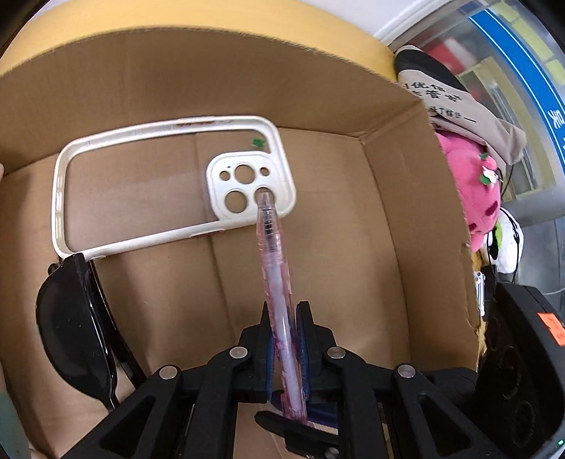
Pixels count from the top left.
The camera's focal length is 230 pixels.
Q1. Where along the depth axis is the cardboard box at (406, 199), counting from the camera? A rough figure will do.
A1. Approx. 19 centimetres

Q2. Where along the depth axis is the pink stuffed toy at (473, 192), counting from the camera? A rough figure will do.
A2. Approx. 23 centimetres

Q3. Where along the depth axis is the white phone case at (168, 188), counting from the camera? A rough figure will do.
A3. Approx. 12 centimetres

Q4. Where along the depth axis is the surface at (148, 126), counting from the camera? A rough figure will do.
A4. Approx. 11 centimetres

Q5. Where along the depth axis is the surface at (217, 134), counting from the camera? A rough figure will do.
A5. Approx. 14 centimetres

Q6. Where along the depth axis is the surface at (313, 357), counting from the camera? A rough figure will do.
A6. Approx. 7 centimetres

